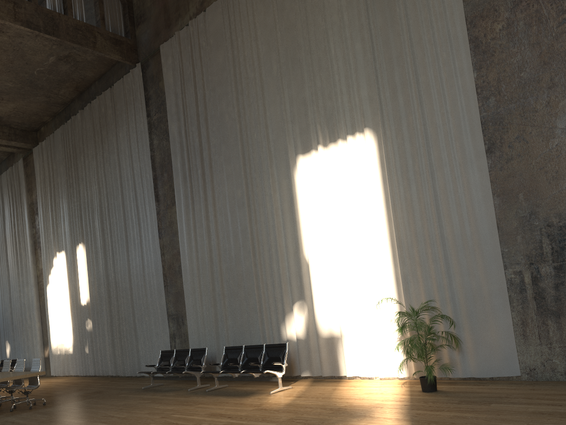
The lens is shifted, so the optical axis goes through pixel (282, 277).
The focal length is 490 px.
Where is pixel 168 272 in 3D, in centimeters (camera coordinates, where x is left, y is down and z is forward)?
(308, -15, 1305)

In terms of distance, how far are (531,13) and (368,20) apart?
105 inches

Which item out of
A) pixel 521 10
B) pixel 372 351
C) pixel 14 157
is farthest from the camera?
pixel 14 157

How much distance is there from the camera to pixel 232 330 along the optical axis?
11119mm

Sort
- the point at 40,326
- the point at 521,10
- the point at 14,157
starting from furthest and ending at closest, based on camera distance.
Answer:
the point at 14,157
the point at 40,326
the point at 521,10

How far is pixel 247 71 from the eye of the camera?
10593 millimetres

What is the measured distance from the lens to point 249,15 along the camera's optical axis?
10.5 metres

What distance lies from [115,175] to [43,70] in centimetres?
378

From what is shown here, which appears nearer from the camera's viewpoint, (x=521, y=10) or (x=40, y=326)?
(x=521, y=10)

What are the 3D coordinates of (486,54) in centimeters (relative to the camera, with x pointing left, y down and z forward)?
(-307, -337, 732)

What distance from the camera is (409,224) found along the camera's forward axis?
809 cm

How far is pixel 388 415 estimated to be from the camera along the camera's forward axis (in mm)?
5946

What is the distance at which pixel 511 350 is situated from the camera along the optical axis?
707 centimetres

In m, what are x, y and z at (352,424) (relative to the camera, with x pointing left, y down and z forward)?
(-0.82, 1.72, 5.72)

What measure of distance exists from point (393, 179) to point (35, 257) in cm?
1588

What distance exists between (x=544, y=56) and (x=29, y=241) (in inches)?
724

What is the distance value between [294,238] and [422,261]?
281cm

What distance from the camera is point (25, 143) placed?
18.3 metres

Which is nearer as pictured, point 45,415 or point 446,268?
point 446,268

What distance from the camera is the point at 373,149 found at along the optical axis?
8.51 metres

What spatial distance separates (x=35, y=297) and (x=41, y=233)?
254cm

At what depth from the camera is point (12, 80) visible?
48.6 feet

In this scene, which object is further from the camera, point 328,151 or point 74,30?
point 74,30
